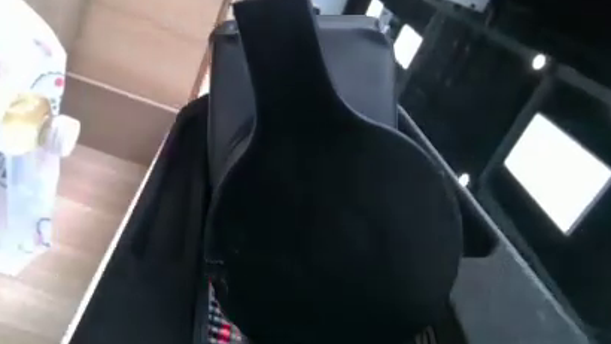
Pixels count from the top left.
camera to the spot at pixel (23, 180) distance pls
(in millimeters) 541 millimeters
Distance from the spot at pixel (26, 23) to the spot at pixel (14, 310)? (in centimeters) 36.2 centimeters
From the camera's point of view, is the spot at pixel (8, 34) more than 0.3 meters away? yep
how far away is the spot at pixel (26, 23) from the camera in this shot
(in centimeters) 44.8 centimeters
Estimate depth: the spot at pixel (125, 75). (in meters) 0.911 meters
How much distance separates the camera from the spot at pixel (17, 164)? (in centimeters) 53.1 centimeters
